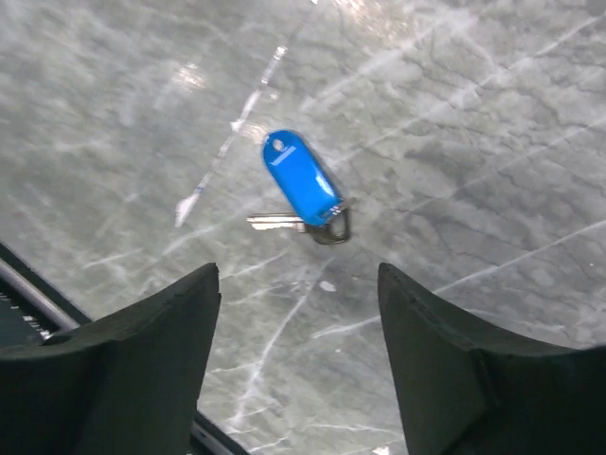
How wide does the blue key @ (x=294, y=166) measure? 2.1 centimeters
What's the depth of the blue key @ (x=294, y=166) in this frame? 17.2 centimeters
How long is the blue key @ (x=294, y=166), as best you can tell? 4.9 centimeters
